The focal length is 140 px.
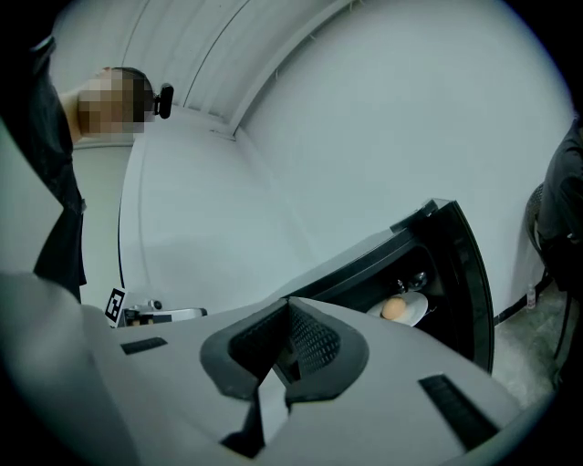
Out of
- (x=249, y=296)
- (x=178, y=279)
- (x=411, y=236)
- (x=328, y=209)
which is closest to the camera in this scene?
(x=411, y=236)

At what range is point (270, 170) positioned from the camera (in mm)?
1145

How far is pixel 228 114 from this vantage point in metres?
1.220

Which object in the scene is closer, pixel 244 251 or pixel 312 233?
pixel 244 251

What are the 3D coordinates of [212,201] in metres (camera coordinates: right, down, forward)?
(-0.503, -0.196, 0.792)

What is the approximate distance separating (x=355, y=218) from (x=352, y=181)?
0.768 ft

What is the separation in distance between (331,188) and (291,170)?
365mm

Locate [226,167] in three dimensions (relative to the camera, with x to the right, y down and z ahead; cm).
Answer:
(-55.6, -56.3, 105.2)

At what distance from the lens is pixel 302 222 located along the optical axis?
1026 mm

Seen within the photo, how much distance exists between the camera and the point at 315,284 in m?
0.212

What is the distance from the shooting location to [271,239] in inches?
37.84

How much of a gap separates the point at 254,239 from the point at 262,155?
834mm

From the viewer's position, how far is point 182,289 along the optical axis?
1.520 feet

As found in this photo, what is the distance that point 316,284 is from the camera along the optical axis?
0.694ft

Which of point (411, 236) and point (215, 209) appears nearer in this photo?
point (411, 236)

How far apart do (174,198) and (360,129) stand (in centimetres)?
117.5

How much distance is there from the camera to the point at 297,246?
3.498 ft

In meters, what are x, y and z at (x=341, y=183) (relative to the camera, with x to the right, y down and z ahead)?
(0.322, -0.316, 0.825)

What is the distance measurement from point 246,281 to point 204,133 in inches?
58.83

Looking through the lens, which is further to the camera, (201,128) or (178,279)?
(201,128)

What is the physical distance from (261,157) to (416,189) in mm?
1236

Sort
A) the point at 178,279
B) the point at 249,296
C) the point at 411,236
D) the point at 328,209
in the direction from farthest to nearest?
the point at 328,209, the point at 249,296, the point at 178,279, the point at 411,236

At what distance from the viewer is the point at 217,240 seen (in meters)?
0.693
